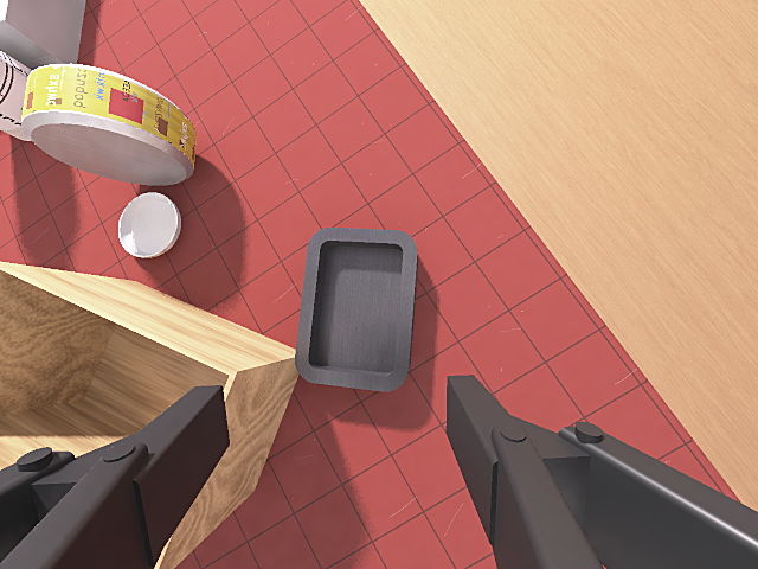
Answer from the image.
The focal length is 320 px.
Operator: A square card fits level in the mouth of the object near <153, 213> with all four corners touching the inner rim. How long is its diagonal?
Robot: 4.7 centimetres
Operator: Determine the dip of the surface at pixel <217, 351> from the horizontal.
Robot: 90°
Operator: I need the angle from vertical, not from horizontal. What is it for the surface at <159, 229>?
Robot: 90°
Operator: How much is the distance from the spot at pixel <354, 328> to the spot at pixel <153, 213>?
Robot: 18.4 centimetres
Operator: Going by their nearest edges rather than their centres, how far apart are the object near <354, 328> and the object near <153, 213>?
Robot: 10.8 centimetres
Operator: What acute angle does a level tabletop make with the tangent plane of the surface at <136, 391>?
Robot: 0°
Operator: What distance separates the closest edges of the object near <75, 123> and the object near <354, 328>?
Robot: 10.1 centimetres
